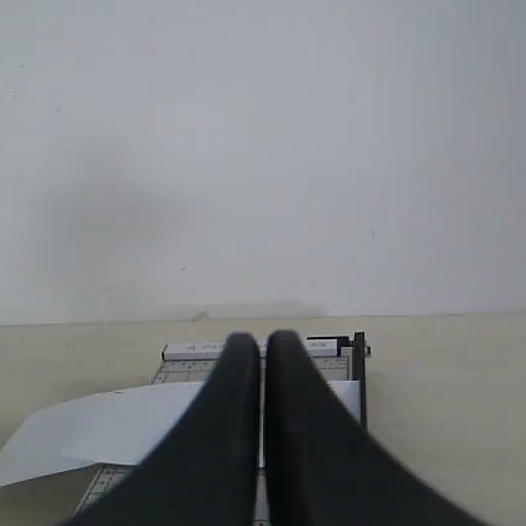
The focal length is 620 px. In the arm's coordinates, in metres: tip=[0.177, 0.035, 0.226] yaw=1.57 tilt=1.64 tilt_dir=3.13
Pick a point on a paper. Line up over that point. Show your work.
Paper: pixel (93, 431)
Spot straight below the gripper: below the picture
Gap right in the picture ≈ -0.151 m
Gap up in the picture ≈ 0.308 m
Picture right, in the arm's axes = (cos(yaw), sin(yaw)) = (cos(1.57), sin(1.57)) = (0.001, 1.000)
Picture up, in the arm's axes = (-sin(yaw), cos(yaw)) = (-1.000, 0.001)
Move = gap right × picture right + gap up × picture up = -0.151 × (0.001, 1.000) + 0.308 × (-1.000, 0.001) = (-0.308, -0.151) m
Target = tip + move = (0.177, 0.035) + (-0.308, -0.151) = (-0.131, -0.116) m
Length of the move = √((-0.308)² + (-0.151)²) = 0.343 m
Lined up already (within 0.02 m)? 0.343 ≥ 0.02, so no
